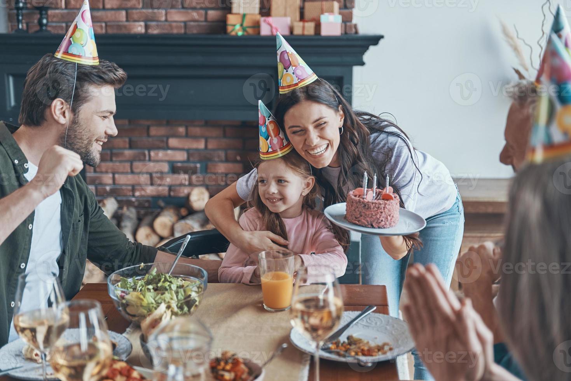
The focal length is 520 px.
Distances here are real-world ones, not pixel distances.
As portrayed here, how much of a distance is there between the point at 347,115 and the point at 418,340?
117 cm

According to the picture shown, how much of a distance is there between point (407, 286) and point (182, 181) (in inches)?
112

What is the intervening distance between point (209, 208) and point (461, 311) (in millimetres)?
1411

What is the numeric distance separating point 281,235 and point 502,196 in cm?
185

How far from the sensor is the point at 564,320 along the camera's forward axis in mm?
632

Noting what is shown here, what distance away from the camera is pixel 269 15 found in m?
3.23

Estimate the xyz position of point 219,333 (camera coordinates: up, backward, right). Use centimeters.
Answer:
(-34, -123, -16)

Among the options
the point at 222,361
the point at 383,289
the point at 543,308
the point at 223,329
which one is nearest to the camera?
the point at 543,308

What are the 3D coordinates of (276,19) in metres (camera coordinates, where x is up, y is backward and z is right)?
(1.03, -3.14, -0.05)

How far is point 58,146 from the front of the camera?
138 cm

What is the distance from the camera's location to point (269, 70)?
127 inches

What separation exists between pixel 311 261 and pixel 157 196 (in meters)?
2.13

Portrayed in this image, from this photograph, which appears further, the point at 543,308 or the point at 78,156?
the point at 78,156

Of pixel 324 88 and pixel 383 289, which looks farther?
pixel 324 88

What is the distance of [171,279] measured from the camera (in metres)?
1.33

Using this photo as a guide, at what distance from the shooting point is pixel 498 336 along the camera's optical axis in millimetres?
1138

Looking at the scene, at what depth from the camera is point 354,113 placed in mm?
1977

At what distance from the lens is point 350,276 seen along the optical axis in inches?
110

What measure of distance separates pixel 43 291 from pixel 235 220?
1.05 metres

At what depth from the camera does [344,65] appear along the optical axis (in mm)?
3166

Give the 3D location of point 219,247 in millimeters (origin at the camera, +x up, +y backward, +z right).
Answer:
(-230, -2100, -266)

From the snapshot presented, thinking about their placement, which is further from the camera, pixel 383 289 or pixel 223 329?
pixel 383 289

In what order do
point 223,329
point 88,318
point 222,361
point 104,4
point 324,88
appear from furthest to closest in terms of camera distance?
point 104,4
point 324,88
point 223,329
point 222,361
point 88,318
